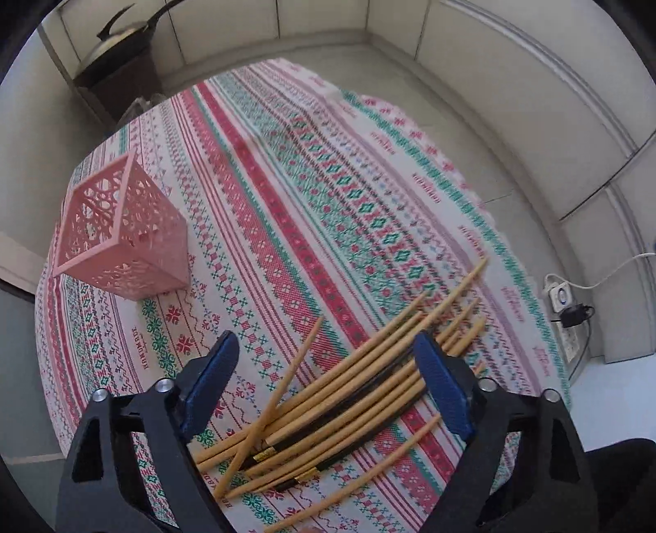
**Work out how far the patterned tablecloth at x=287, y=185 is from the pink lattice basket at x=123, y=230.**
6.1 in

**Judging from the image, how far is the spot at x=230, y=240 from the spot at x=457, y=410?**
8.1 in

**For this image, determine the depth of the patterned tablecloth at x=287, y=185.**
9.0 in

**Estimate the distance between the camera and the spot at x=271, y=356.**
7.0 in

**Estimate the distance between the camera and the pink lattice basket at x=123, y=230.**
4.3 in

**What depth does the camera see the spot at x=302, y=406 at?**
6.4 in

